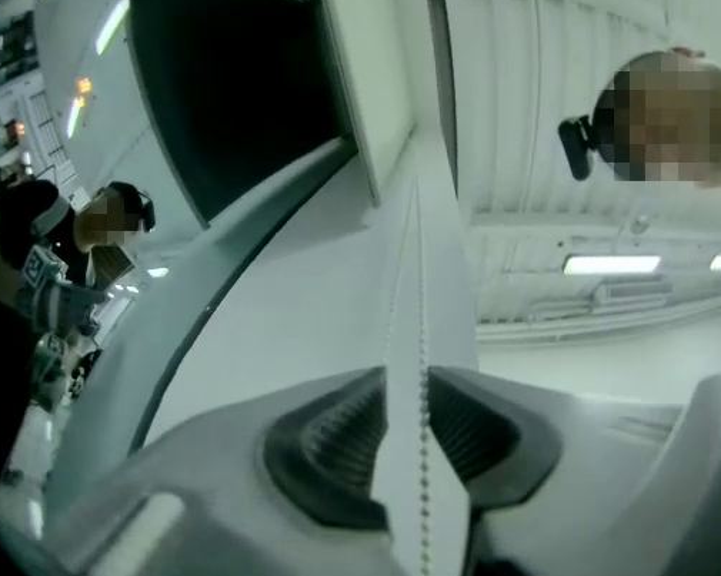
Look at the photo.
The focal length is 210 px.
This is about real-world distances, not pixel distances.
I'd like to know the distance between point 361,270 and point 264,377. Reply in plain English.

About 168 mm, straight-line.

Give the depth of point 558,351 relative to the camera. Reply in plain English.

Somewhere near 1808 mm.

camera to point 233,183 distance pls
Reply in plain English.

Point 233,183 sits about 531 mm away.

What's the depth to point 506,328? Reply in plain English.

It's 1876 mm away.

Tell me the distance from the viewpoint to point 264,377. Reply in plain English.

Close to 211 mm.

Tell me the distance between point 506,328 and point 233,183. Reply in plain English.

2381 mm

Let me check the distance from point 306,278 to point 563,254. Reply in plain English.

That's roughly 2157 mm.

In this picture, how far from the camera is point 361,270? Reply in plain English.

It's 281 mm away.

